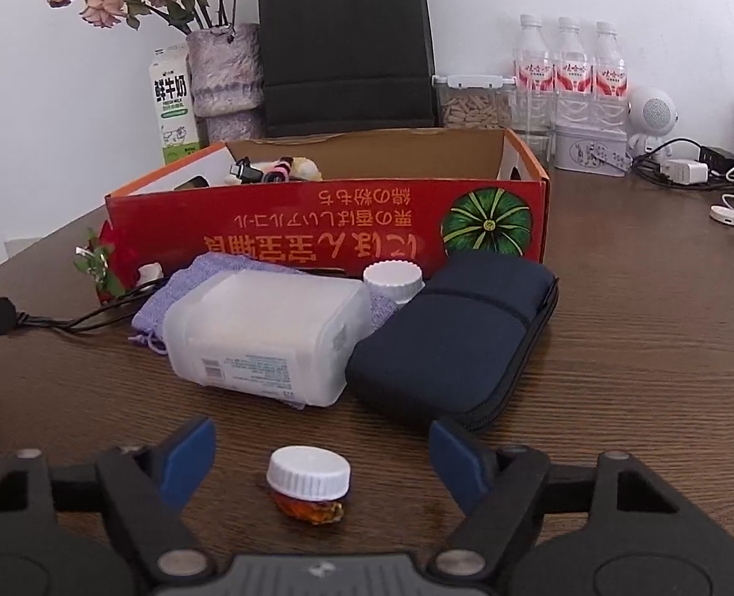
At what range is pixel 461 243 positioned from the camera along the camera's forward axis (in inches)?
11.95

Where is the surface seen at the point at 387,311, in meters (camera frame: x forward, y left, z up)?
(0.273, -0.012, -0.008)

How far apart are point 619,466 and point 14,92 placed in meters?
1.36

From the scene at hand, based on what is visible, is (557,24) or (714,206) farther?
(557,24)

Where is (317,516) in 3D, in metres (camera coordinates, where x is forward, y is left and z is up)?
(0.152, 0.016, -0.076)

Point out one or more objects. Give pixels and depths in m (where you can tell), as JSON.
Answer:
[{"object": "navy case", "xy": [456, 343], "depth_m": 0.207}, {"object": "lilac cloth pouch", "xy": [183, 291]}, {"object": "red cardboard box", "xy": [322, 226], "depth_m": 0.313}, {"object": "white plastic jug", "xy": [262, 336], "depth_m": 0.199}, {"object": "small white-capped jar", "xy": [310, 482], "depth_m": 0.152}]

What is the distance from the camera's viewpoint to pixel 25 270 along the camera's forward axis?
423 millimetres

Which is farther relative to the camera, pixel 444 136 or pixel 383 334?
pixel 444 136

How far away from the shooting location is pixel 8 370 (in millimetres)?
251

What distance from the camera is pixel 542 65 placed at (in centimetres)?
62.1

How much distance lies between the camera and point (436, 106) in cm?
64.2

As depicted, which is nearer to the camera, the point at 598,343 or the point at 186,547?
the point at 186,547

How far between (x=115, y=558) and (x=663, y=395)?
0.784 ft

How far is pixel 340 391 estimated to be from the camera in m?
0.21

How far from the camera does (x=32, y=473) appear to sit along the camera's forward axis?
0.07 metres

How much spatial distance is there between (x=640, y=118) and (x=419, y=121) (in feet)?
1.16

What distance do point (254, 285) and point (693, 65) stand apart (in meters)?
0.81

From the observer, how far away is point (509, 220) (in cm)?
29.0
